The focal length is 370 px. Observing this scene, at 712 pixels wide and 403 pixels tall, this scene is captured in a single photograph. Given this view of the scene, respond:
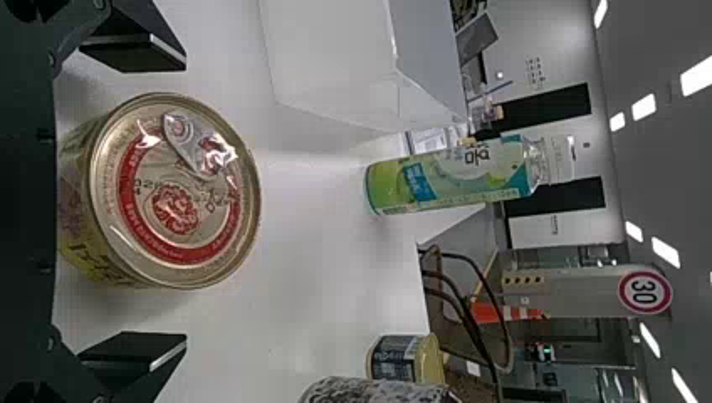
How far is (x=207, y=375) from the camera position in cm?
16.9

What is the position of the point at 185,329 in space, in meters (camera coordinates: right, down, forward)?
(-0.079, 0.059, 0.163)

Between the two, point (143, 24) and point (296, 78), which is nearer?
point (143, 24)

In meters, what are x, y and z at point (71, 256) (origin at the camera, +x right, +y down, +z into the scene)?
(-0.098, 0.019, 0.122)

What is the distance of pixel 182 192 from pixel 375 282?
239mm

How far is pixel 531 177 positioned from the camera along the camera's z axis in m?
0.296

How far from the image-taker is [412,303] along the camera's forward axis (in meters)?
0.429

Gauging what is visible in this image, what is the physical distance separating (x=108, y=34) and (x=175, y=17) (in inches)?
2.75

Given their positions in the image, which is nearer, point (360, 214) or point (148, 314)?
point (148, 314)

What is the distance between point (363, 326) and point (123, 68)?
25.5cm

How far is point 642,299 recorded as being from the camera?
3.506 metres

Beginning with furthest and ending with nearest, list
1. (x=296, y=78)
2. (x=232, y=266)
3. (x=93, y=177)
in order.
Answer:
(x=296, y=78) → (x=232, y=266) → (x=93, y=177)

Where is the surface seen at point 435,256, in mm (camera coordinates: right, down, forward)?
(369, 277, 1802)

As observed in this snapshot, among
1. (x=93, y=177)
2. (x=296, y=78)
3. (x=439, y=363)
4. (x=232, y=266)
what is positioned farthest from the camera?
(x=439, y=363)

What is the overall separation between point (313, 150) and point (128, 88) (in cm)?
14.3

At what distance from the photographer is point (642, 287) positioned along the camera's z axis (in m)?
3.504

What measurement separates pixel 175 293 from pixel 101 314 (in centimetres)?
3.1

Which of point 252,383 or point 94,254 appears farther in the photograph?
point 252,383

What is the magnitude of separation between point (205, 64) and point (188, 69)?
0.013 m

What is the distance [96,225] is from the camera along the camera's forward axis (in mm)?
110

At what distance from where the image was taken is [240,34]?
22.6 cm

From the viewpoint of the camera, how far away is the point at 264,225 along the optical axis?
0.220 m

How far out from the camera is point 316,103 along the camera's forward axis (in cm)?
26.3
